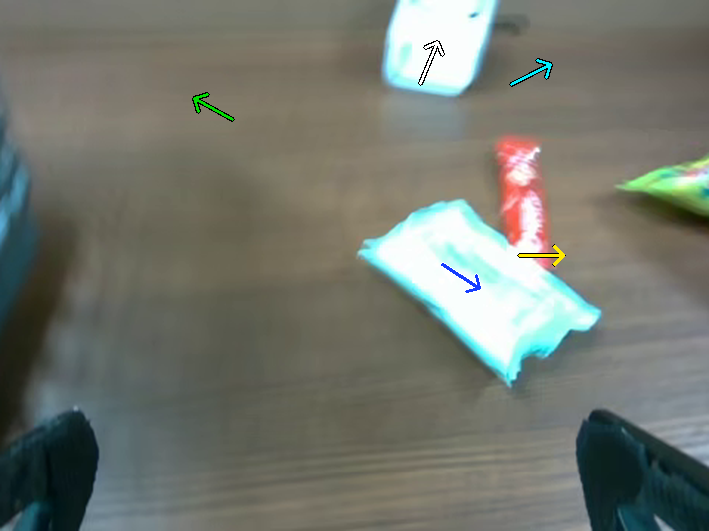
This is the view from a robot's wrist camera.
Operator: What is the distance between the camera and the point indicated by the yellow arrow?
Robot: 338 mm
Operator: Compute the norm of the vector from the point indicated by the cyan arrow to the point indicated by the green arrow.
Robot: 382 mm
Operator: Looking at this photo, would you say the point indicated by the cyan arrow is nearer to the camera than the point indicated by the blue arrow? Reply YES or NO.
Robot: NO
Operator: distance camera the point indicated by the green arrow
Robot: 449 mm
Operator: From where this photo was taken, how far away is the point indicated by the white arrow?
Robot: 471 mm
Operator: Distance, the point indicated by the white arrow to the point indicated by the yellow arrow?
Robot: 259 mm
